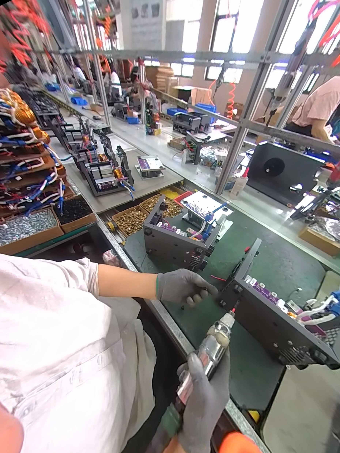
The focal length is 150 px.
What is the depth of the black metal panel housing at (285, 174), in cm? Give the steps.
Edge pixels: (249, 161), (315, 186)
Real size ≈ 40.8 cm
Size in pixels = √((315 - 249)² + (186 - 161)²) = 71 px
Distance from the camera = focal length × real size / size in pixels = 150 × 40.8 / 71 = 86.2 cm
